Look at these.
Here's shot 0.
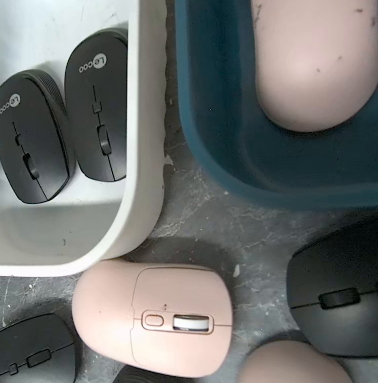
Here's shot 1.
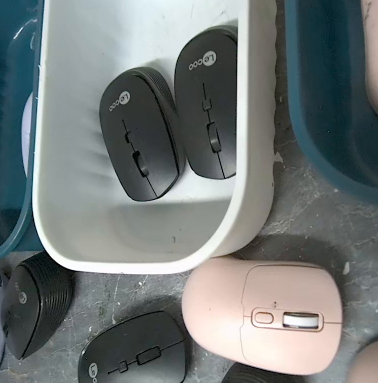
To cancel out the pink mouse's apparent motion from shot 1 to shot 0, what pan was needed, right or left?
left

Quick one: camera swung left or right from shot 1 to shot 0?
right

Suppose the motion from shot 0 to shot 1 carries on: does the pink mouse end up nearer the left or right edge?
right

